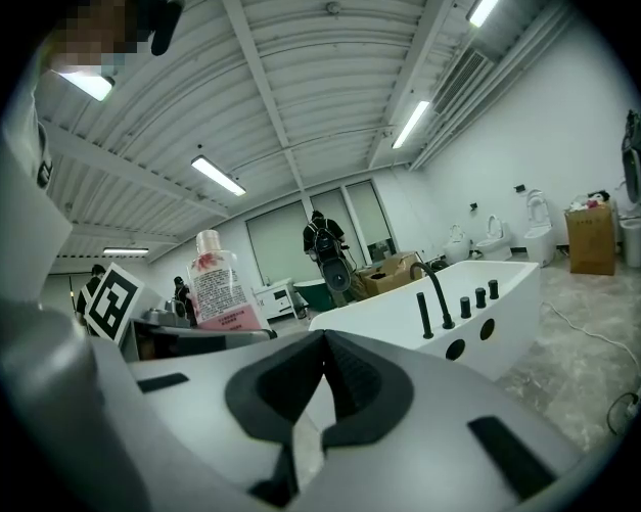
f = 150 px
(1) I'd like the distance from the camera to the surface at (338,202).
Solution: about 3.85 meters
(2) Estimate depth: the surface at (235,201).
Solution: about 3.38 meters
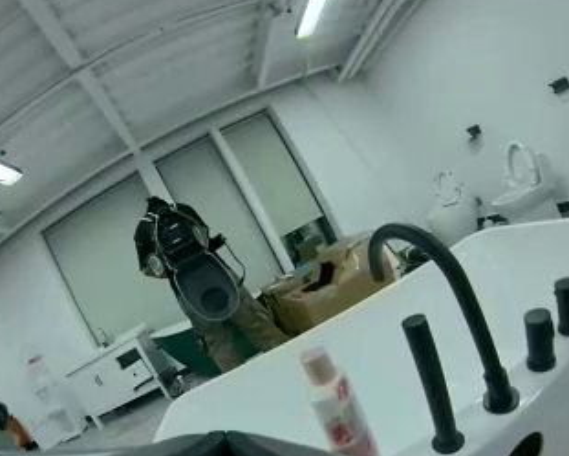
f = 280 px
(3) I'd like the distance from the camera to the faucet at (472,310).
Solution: about 0.33 meters
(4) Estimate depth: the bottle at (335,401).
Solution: about 0.25 meters
